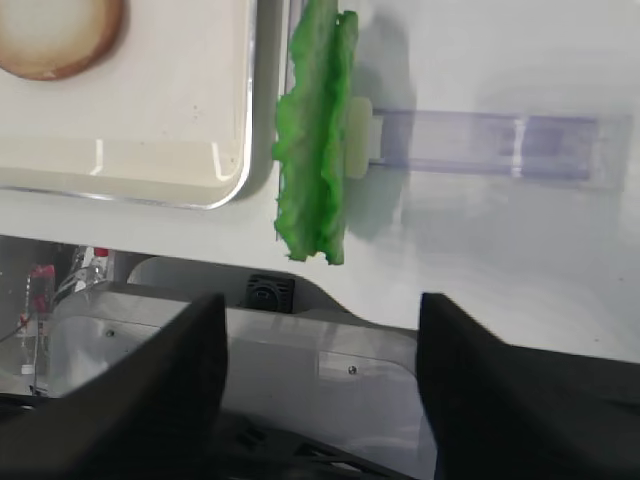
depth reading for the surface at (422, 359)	11.6 centimetres
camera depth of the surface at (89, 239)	33.1 centimetres
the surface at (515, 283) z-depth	28.6 centimetres
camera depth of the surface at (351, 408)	56.3 centimetres
